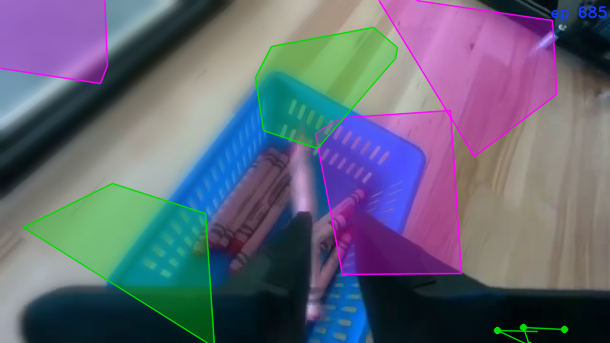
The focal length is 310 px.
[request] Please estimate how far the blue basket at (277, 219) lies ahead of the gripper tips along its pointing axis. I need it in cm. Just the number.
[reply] 9.0
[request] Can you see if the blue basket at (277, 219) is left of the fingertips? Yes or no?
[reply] yes
